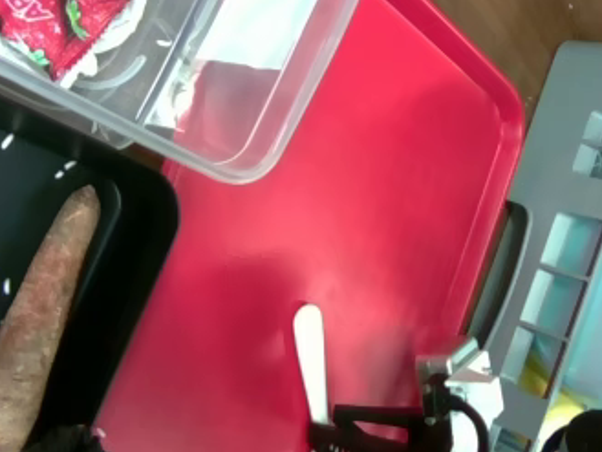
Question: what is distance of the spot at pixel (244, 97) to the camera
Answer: I'd estimate 250 mm.

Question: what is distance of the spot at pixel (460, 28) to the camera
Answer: I'd estimate 435 mm.

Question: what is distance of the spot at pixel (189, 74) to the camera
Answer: I'd estimate 297 mm.

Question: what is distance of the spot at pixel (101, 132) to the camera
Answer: I'd estimate 286 mm.

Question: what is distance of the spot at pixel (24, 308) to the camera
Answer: I'd estimate 269 mm.

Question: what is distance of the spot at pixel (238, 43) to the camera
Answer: I'd estimate 265 mm.

